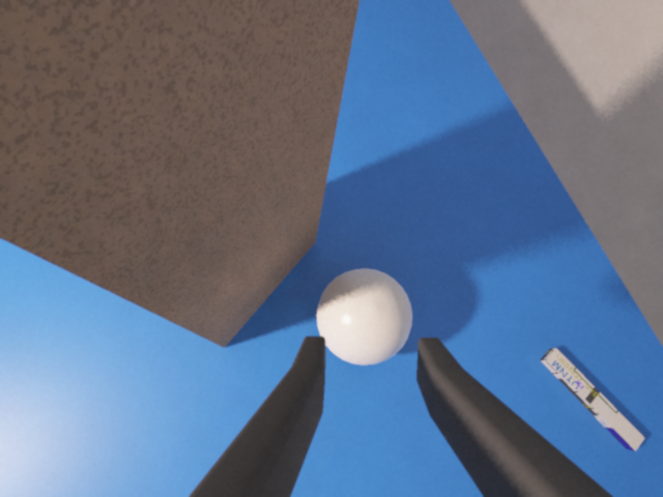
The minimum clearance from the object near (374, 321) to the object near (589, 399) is 101 millimetres.
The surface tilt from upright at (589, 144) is 0 deg.
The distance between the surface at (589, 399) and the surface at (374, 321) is 163 millimetres.
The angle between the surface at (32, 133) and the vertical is 0 deg.
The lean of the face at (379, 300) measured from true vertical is 79 deg.
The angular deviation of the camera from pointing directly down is 19 deg.
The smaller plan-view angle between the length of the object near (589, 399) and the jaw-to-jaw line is 48 deg.
